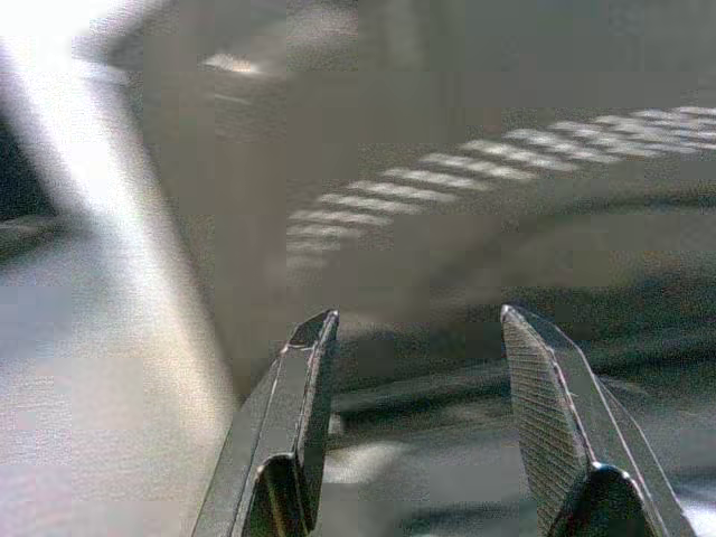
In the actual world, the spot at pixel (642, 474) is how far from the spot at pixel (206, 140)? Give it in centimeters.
Somewhere around 25.8 cm.
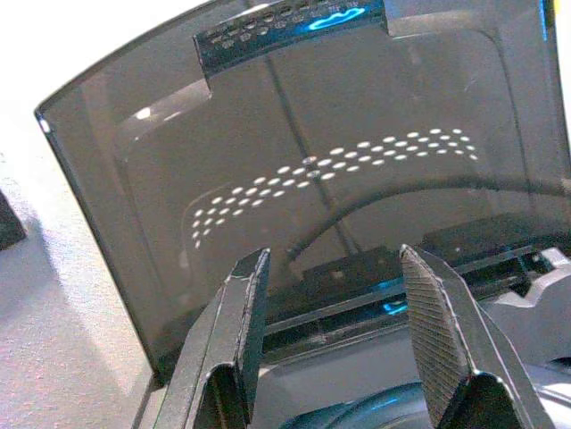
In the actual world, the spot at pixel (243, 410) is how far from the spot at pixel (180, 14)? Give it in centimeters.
Somewhere around 30.1 cm.
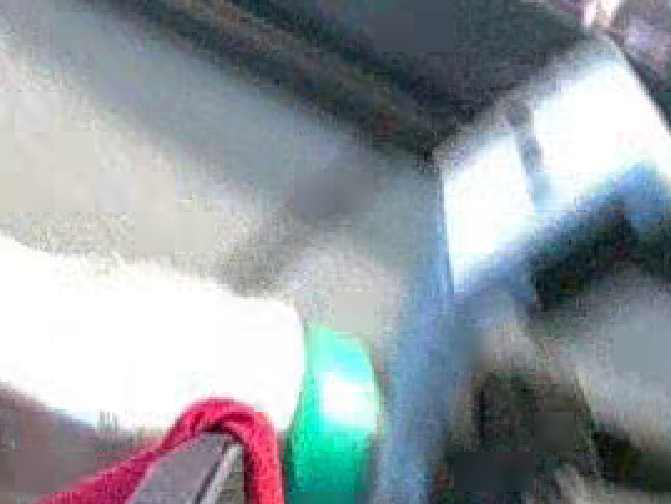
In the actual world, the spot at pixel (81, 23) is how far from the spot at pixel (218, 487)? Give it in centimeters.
Somewhere around 49.1 cm.
